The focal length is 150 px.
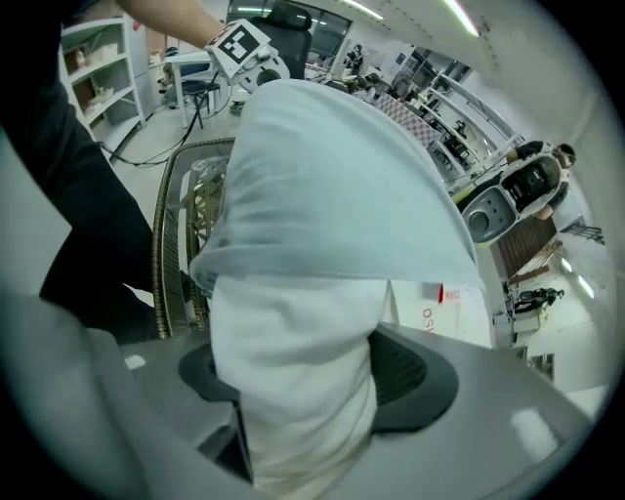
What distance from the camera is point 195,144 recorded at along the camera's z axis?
225 millimetres

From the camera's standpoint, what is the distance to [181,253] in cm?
17.2

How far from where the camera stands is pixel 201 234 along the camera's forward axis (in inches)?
7.33

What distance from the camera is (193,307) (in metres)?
0.155

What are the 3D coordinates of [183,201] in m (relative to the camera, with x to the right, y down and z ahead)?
(-0.212, -0.081, 0.192)

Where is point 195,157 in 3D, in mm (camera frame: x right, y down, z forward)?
(-231, -185, 220)

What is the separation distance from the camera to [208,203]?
205mm

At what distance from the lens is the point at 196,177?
211mm

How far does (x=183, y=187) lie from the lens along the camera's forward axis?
198 millimetres

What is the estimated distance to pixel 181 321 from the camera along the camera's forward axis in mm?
145

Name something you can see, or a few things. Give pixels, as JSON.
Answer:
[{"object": "white pillow", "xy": [292, 361]}]
